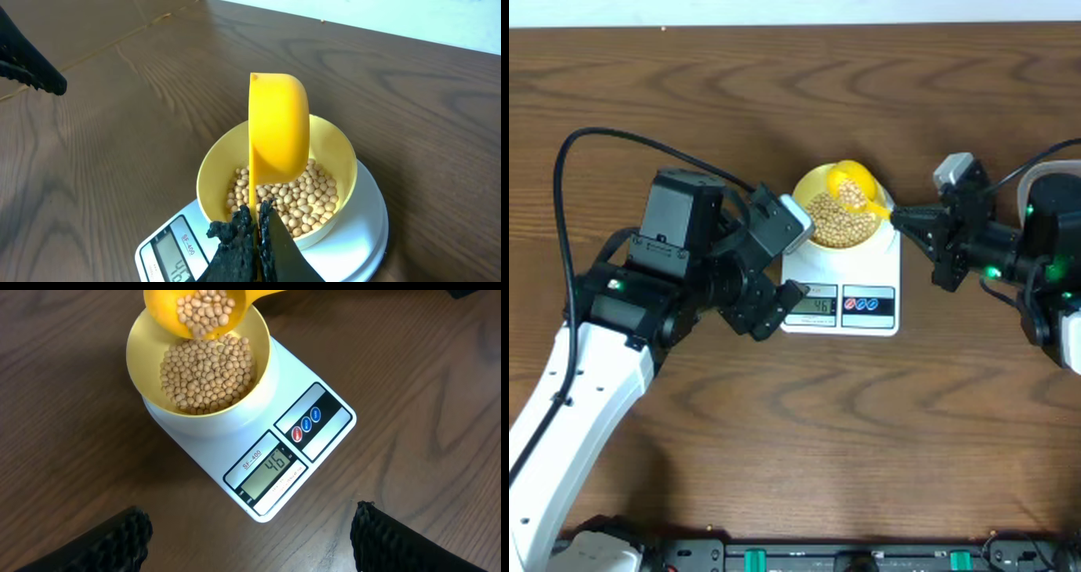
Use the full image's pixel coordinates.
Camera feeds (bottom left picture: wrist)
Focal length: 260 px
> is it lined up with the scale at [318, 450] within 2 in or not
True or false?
false
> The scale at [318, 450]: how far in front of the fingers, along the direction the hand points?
about 15.4 cm
